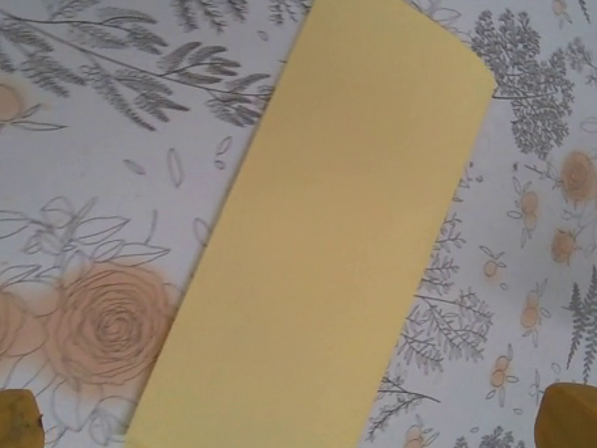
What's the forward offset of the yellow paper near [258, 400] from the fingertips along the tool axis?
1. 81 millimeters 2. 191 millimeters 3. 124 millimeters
1. 81 millimeters
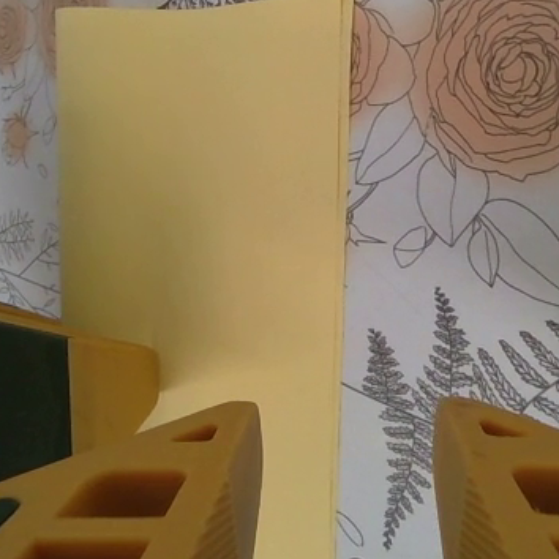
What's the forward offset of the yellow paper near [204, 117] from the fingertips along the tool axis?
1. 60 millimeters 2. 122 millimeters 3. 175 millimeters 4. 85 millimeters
4. 85 millimeters
